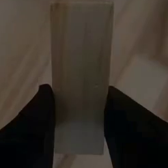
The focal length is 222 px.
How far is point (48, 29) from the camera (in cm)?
23.2
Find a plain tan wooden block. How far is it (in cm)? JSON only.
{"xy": [80, 52], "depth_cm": 9.1}
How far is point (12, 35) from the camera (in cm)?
23.4
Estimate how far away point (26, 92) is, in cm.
22.6
